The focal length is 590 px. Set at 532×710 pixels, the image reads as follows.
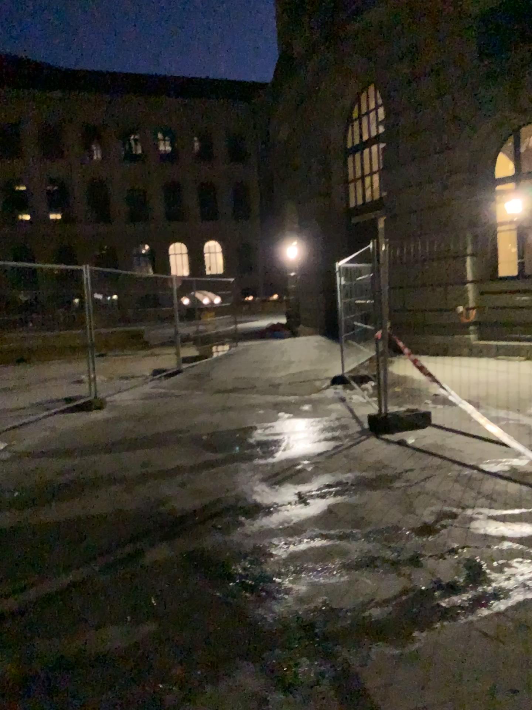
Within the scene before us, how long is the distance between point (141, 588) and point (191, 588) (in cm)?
25

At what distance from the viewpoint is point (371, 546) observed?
329 centimetres

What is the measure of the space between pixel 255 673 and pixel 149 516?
1.80 m

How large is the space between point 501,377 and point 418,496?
4.62ft

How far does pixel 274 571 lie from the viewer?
3.05 meters

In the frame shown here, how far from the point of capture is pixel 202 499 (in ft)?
13.7

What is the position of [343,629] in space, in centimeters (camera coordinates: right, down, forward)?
(33, 119, 250)

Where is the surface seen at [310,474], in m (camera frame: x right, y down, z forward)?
(0.35, 0.99, 4.60)

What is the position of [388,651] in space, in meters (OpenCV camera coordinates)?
(0.49, 1.20, 2.33)

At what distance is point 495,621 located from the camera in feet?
8.23

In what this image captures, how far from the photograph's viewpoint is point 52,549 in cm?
343

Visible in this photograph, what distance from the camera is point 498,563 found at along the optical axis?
303 centimetres

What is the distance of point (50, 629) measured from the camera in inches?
101

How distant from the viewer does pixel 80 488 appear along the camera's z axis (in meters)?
4.47

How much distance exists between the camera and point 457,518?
142 inches
